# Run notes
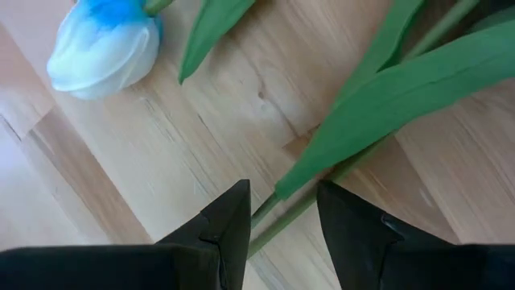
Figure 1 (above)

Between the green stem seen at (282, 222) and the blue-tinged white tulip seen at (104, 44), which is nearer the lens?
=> blue-tinged white tulip
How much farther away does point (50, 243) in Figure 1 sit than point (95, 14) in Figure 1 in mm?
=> 71
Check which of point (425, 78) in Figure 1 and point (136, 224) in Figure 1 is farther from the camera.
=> point (136, 224) in Figure 1
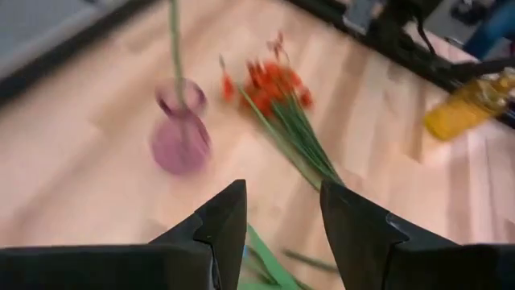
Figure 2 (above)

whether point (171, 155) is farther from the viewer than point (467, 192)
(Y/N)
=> N
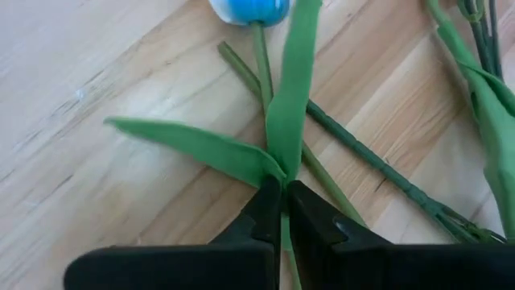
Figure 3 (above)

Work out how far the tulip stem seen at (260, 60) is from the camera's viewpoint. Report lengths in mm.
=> 112
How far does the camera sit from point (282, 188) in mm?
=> 100
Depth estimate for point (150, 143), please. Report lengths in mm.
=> 103
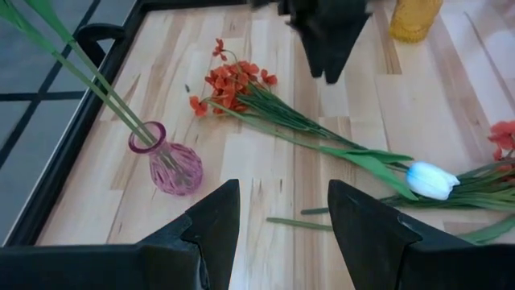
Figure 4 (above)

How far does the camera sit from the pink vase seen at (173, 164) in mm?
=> 286
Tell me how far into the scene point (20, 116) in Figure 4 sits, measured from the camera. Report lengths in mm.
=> 1679
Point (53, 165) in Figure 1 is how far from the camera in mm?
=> 152
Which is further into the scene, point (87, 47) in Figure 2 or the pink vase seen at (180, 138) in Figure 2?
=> point (87, 47) in Figure 2
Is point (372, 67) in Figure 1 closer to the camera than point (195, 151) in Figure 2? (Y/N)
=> Y
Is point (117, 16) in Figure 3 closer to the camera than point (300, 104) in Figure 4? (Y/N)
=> Y
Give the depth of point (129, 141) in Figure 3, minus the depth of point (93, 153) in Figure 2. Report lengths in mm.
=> -175
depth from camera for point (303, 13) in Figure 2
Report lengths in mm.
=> 510
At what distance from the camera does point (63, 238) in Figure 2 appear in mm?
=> 234
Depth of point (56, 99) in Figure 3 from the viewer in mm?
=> 96
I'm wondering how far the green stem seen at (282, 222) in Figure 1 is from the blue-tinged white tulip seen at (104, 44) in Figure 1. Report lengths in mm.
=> 104
